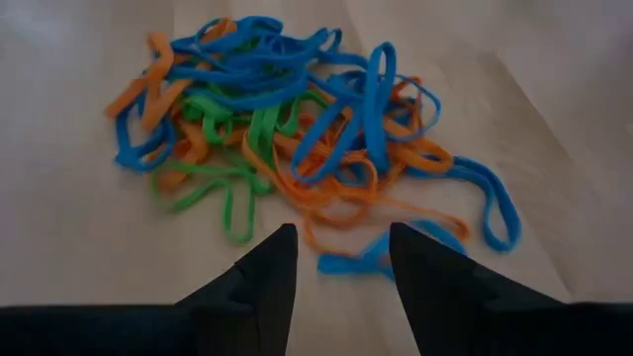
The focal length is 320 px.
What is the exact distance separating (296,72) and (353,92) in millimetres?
34

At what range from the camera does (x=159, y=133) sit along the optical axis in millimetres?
170

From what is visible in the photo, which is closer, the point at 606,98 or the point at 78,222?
the point at 78,222

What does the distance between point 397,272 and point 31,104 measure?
240mm

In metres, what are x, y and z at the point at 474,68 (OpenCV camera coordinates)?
(0.102, -0.073, 0.208)

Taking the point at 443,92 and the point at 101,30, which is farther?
the point at 101,30

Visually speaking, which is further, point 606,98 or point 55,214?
point 606,98

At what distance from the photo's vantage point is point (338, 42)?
8.59 inches

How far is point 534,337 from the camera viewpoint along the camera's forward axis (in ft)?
0.15

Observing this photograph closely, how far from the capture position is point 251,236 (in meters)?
0.16

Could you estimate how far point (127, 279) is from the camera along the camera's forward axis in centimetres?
14.7

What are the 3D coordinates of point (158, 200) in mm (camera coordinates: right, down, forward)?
(-83, 10, 166)

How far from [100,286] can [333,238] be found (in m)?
0.11

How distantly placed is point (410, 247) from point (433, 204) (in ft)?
0.28

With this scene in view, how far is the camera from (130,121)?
0.19 metres

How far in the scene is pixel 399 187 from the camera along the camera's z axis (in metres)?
0.17

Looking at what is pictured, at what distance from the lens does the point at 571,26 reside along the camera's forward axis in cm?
22.7
